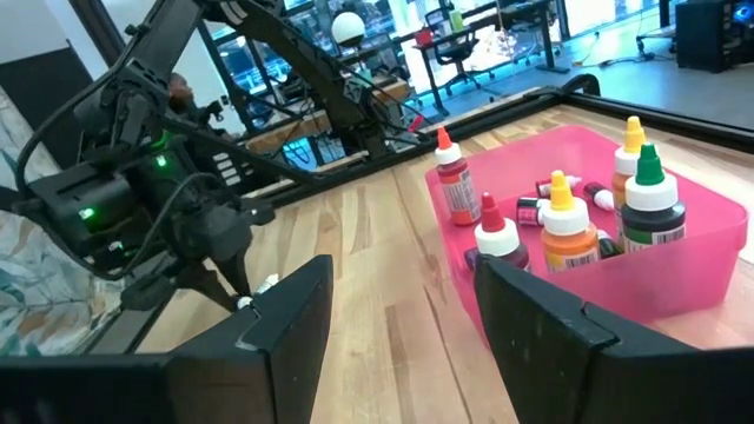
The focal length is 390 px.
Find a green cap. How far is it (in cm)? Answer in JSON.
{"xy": [650, 176], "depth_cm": 23.2}
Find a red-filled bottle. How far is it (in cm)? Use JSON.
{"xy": [462, 199], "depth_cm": 44.0}
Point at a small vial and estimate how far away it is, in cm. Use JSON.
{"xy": [597, 193], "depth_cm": 39.1}
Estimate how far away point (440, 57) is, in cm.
364.5
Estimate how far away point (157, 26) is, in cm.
39.7
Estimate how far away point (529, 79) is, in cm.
359.1
